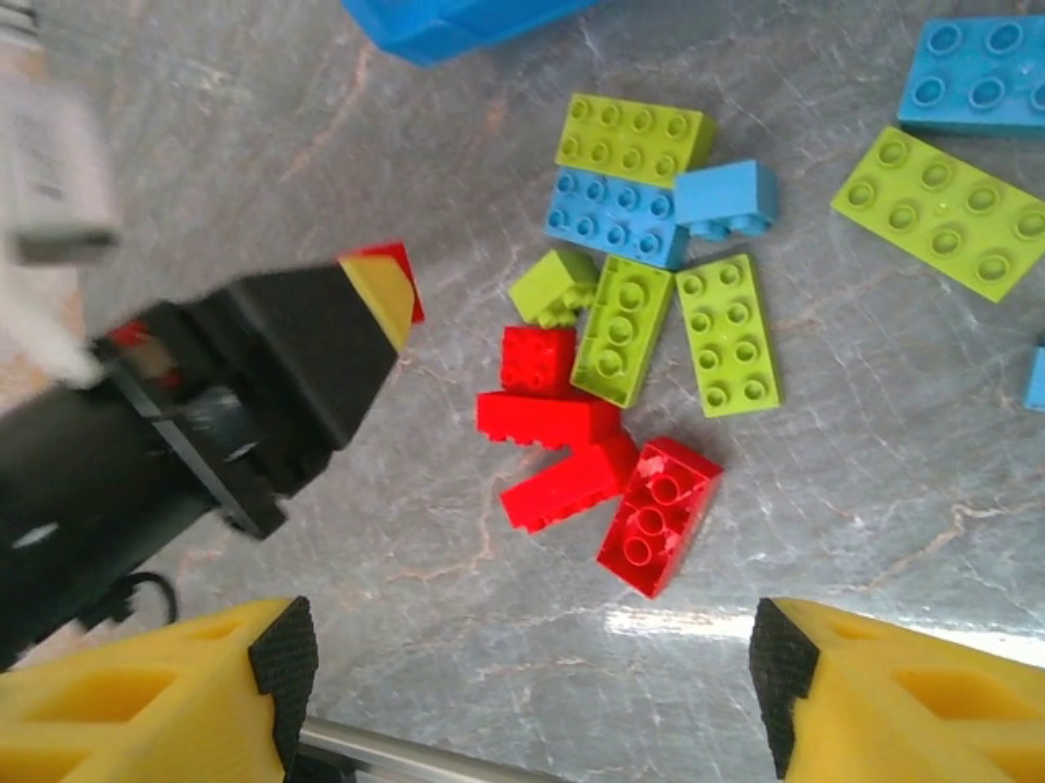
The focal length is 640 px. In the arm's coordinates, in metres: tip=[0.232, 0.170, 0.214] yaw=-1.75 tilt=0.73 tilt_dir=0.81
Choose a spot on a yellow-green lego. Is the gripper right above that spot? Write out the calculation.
Yellow-green lego: pixel (973, 227)
Where the gripper would land: (831, 440)
Error right in the image ≈ 0.045 m
Error up in the image ≈ 0.077 m
Image right, in the arm's axes = (cos(yaw), sin(yaw)) = (cos(-1.75), sin(-1.75)) = (-0.178, -0.984)
Image up, in the arm's axes = (-sin(yaw), cos(yaw)) = (0.984, -0.178)
Move = error right × image right + error up × image up = 0.045 × (-0.178, -0.984) + 0.077 × (0.984, -0.178) = (0.068, -0.058) m
New position = tip + move = (0.232, 0.170) + (0.068, -0.058) = (0.300, 0.112) m
Distance to move = √(0.068² + (-0.058)²) = 0.089 m
Lined up (within 0.02 m)? 0.089 ≥ 0.02, so no
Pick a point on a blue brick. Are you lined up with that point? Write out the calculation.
Blue brick: pixel (604, 212)
Where the gripper would land: (831, 440)
Error right in the image ≈ -0.091 m
Error up in the image ≈ 0.096 m
Image right, in the arm's axes = (cos(yaw), sin(yaw)) = (cos(-1.75), sin(-1.75)) = (-0.178, -0.984)
Image up, in the arm's axes = (-sin(yaw), cos(yaw)) = (0.984, -0.178)
Move = error right × image right + error up × image up = -0.091 × (-0.178, -0.984) + 0.096 × (0.984, -0.178) = (0.111, 0.072) m
New position = tip + move = (0.232, 0.170) + (0.111, 0.072) = (0.343, 0.242) m
Distance to move = √(0.111² + 0.072²) = 0.132 m
Lined up (within 0.02 m)? 0.132 ≥ 0.02, so no
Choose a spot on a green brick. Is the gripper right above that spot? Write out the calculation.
Green brick: pixel (727, 335)
Where the gripper would land: (831, 440)
Error right in the image ≈ -0.039 m
Error up in the image ≈ 0.043 m
Image right, in the arm's axes = (cos(yaw), sin(yaw)) = (cos(-1.75), sin(-1.75)) = (-0.178, -0.984)
Image up, in the arm's axes = (-sin(yaw), cos(yaw)) = (0.984, -0.178)
Move = error right × image right + error up × image up = -0.039 × (-0.178, -0.984) + 0.043 × (0.984, -0.178) = (0.049, 0.031) m
New position = tip + move = (0.232, 0.170) + (0.049, 0.031) = (0.281, 0.201) m
Distance to move = √(0.049² + 0.031²) = 0.058 m
Lined up (within 0.02 m)? 0.058 ≥ 0.02, so no
